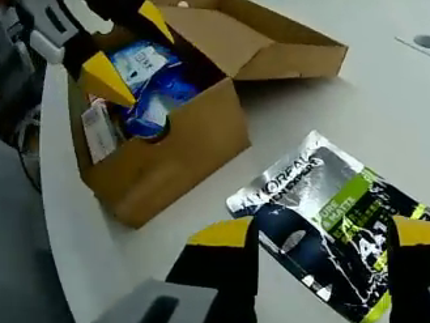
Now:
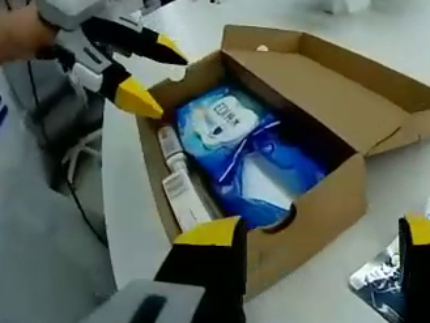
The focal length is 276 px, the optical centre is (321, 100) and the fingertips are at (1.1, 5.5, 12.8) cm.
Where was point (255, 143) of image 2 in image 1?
[159, 81]
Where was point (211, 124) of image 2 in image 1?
[129, 70]
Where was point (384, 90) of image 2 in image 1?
[267, 30]
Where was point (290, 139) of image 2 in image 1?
[190, 78]
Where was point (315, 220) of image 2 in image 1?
[192, 142]
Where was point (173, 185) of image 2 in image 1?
[89, 116]
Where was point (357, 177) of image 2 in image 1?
[229, 101]
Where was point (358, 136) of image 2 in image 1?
[235, 67]
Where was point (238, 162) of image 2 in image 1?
[143, 97]
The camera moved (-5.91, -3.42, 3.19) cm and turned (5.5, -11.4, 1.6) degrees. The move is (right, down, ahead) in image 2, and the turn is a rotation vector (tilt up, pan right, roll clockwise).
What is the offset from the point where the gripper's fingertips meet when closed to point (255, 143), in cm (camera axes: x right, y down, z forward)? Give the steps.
Match in image 1: (159, 81)
Lens distortion: too large to triangulate
Depth: about 27.9 cm
Right of the camera: about -6.9 cm
Down from the camera: about 4.5 cm
Offset = (right, down, depth) - fingertips = (-6.9, 4.5, 27.9) - (1.1, 5.5, 12.8) = (-8.0, -1.0, 15.1) cm
Would the fingertips close on that exact spot? no
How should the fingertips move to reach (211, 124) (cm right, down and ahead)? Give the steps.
Match in image 1: (129, 70)
Lens distortion: too large to triangulate
Depth: about 33.5 cm
Right of the camera: about -14.2 cm
Down from the camera: about 3.2 cm
Offset = (right, down, depth) - fingertips = (-14.2, 3.2, 33.5) - (1.1, 5.5, 12.8) = (-15.3, -2.3, 20.7) cm
Would the fingertips close on that exact spot? no
